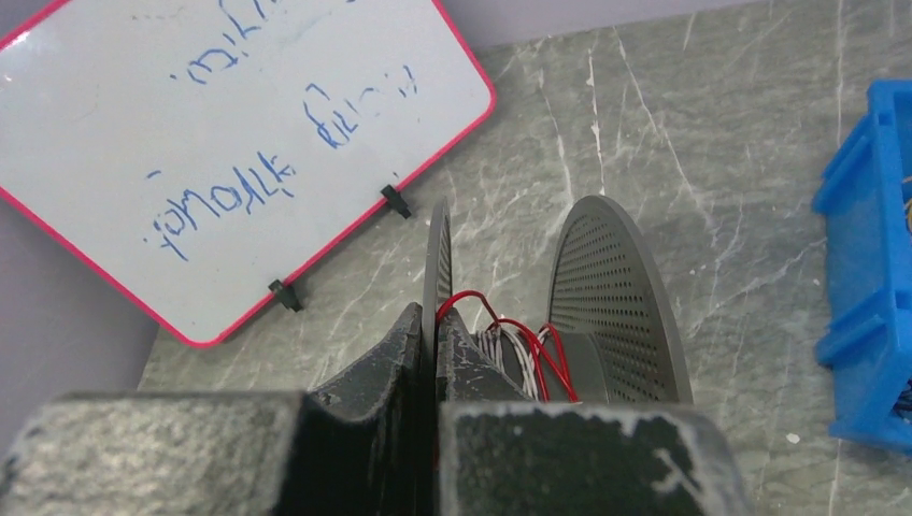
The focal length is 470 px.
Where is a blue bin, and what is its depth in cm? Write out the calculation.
Position in the image: (863, 196)
Opposite edges: (861, 118), (861, 442)
Span in pixels = 442 − 118 = 324 px
Physical span ≈ 22.2 cm
Depth = focal length × physical span ÷ span in pixels = 470 × 22.2 ÷ 324 = 32.2 cm
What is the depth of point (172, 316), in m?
0.46
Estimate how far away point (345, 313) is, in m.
0.48
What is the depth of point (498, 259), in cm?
46.4
